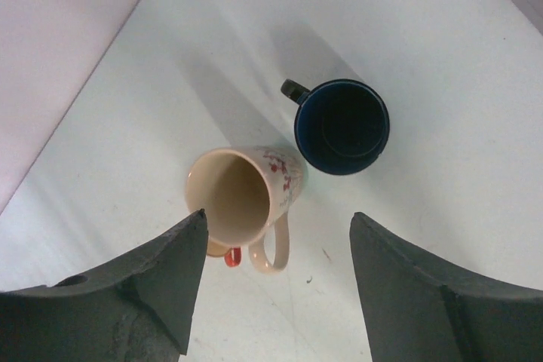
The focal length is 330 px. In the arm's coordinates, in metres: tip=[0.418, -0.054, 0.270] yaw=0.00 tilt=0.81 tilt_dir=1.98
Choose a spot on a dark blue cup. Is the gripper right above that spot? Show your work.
Dark blue cup: pixel (342, 121)
Spot straight below the gripper: (354, 167)
Error right in the image ≈ -0.023 m
Error up in the image ≈ 0.048 m
Image right, in the arm's axes = (cos(yaw), sin(yaw)) = (cos(0.00), sin(0.00)) = (1.000, 0.000)
Image up, in the arm's axes = (-sin(yaw), cos(yaw)) = (0.000, 1.000)
Move = error right × image right + error up × image up = -0.023 × (1.000, 0.000) + 0.048 × (0.000, 1.000) = (-0.023, 0.048) m
Goal = tip + move = (0.418, -0.054) + (-0.023, 0.048) = (0.395, -0.006) m
Distance to move = √((-0.023)² + 0.048²) = 0.053 m
Lined up (within 0.02 m)? 0.053 ≥ 0.02, so no
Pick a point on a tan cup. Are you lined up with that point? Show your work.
Tan cup: pixel (244, 185)
Spot straight below the gripper: (354, 167)
Error right in the image ≈ -0.120 m
Error up in the image ≈ -0.025 m
Image right, in the arm's axes = (cos(yaw), sin(yaw)) = (cos(0.00), sin(0.00)) = (1.000, 0.000)
Image up, in the arm's axes = (-sin(yaw), cos(yaw)) = (0.000, 1.000)
Move = error right × image right + error up × image up = -0.120 × (1.000, 0.000) + (-0.025) × (0.000, 1.000) = (-0.120, -0.025) m
Goal = tip + move = (0.418, -0.054) + (-0.120, -0.025) = (0.298, -0.079) m
Distance to move = √((-0.120)² + (-0.025)²) = 0.123 m
Lined up (within 0.02 m)? 0.123 ≥ 0.02, so no
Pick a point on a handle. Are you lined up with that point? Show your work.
Handle: pixel (293, 90)
Spot straight below the gripper: (354, 167)
Error right in the image ≈ -0.058 m
Error up in the image ≈ 0.077 m
Image right, in the arm's axes = (cos(yaw), sin(yaw)) = (cos(0.00), sin(0.00)) = (1.000, 0.000)
Image up, in the arm's axes = (-sin(yaw), cos(yaw)) = (0.000, 1.000)
Move = error right × image right + error up × image up = -0.058 × (1.000, 0.000) + 0.077 × (0.000, 1.000) = (-0.058, 0.077) m
Goal = tip + move = (0.418, -0.054) + (-0.058, 0.077) = (0.360, 0.023) m
Distance to move = √((-0.058)² + 0.077²) = 0.096 m
Lined up (within 0.02 m)? 0.096 ≥ 0.02, so no
